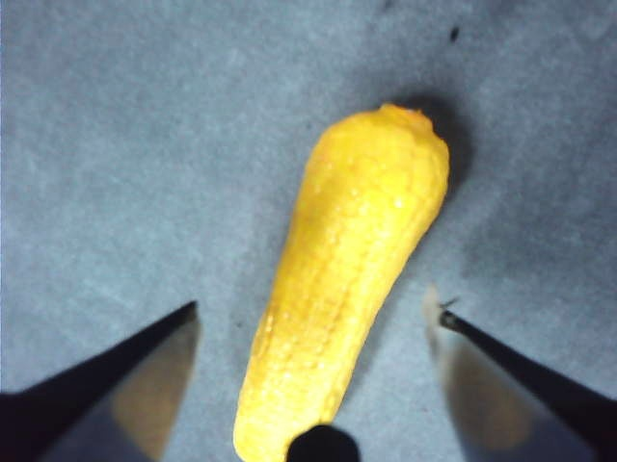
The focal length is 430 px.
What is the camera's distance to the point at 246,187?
0.547 ft

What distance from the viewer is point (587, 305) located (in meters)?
0.151

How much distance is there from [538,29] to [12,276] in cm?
22.9

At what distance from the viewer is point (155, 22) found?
6.40 inches

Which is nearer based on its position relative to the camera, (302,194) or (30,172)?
(302,194)

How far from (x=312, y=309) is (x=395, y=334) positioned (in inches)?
1.87

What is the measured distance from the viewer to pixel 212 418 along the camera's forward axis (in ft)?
0.609

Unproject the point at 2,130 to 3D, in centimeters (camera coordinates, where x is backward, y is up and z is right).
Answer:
(-18.2, 4.2, -13.1)

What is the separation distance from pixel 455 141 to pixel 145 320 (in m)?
0.142

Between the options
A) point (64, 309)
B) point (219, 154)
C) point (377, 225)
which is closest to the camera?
point (377, 225)

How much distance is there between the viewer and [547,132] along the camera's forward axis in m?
0.144

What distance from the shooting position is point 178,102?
166 millimetres

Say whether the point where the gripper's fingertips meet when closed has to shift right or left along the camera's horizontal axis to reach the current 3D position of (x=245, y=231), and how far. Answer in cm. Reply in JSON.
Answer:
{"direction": "left", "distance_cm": 2.8}

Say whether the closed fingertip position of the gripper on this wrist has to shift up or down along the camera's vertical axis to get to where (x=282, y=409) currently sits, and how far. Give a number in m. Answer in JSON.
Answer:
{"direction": "down", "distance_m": 0.033}

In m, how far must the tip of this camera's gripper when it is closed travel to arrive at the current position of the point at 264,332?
0.022

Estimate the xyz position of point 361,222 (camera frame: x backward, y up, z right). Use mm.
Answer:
(-123, 2, 13)

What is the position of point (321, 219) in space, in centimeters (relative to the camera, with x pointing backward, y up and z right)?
(-12.8, 0.3, 0.2)

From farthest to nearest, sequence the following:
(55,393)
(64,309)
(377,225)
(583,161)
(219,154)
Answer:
(64,309) → (219,154) → (583,161) → (377,225) → (55,393)

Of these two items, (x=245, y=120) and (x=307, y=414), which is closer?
(x=307, y=414)

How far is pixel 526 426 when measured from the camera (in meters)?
0.084

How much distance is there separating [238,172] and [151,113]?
0.041m

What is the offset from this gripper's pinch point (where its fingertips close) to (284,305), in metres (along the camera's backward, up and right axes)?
(-0.003, 0.002, -0.010)

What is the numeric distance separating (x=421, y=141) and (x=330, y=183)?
0.028m

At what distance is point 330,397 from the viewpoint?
0.141 metres

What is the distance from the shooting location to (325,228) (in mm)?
127

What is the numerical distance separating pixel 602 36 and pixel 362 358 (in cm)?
13.7

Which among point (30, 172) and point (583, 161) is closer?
point (583, 161)
